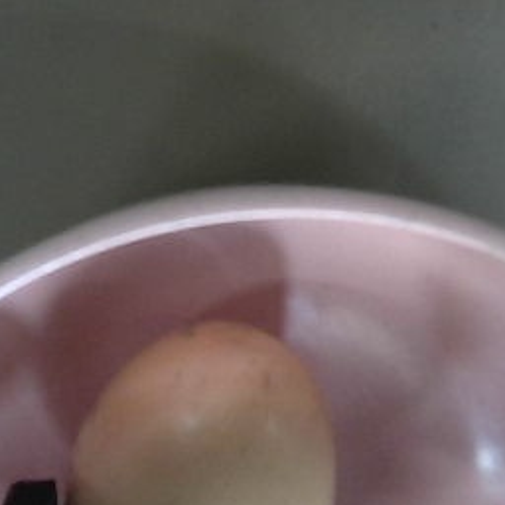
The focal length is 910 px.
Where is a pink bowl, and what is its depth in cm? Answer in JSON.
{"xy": [474, 365], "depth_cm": 16.0}
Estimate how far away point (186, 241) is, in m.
0.154
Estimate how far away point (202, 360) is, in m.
0.142
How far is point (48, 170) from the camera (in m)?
0.158
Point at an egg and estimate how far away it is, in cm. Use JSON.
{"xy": [198, 504], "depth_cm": 13.3}
